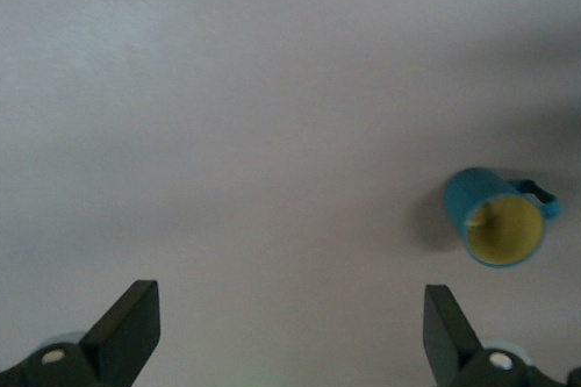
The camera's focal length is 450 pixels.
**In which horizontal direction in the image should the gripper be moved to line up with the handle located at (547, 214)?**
Right

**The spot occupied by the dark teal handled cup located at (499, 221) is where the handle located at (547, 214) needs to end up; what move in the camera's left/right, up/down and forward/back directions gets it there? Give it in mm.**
Left by 29 mm, down by 17 mm, forward by 53 mm

